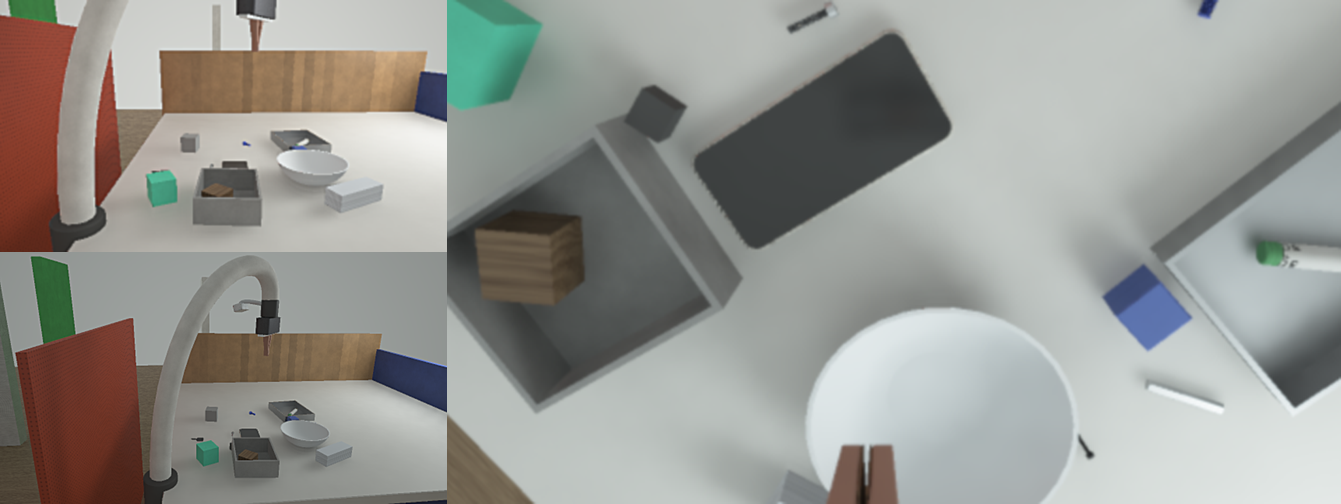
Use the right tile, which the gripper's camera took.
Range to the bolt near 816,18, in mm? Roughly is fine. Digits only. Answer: 409
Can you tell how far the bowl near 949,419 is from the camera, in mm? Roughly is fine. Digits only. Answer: 487
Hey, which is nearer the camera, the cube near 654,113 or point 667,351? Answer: cube near 654,113
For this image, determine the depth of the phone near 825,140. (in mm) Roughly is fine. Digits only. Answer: 428
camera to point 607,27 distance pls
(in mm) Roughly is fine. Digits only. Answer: 419
